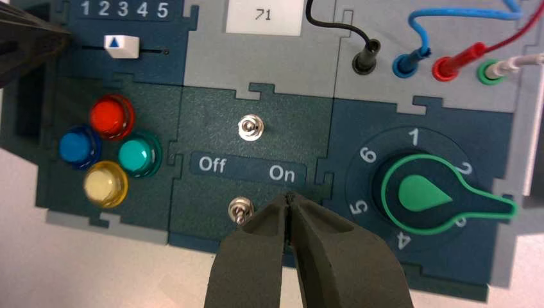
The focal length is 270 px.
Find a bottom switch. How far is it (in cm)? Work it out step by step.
Position in the image: (240, 210)
Opposite edges: (230, 219), (249, 200)
Size in pixels = sqrt((249 - 230)^2 + (219 - 200)^2) = 27 px
Actual size ≈ 1.8 cm
Distance from the camera = focal length * actual size / size in pixels = 270 * 1.8 / 27 = 18.0 cm
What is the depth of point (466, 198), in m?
0.14
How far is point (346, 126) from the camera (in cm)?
16.7
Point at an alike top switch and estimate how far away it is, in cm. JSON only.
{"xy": [250, 128], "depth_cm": 17.4}
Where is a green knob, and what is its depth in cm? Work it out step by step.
Position in the image: (426, 194)
Opposite edges: (425, 234), (461, 175)
Size in pixels = sqrt((461 - 425)^2 + (234 - 175)^2) = 69 px
Actual size ≈ 3.6 cm
Distance from the camera = focal length * actual size / size in pixels = 270 * 3.6 / 69 = 14.1 cm
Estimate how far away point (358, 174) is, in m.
0.17
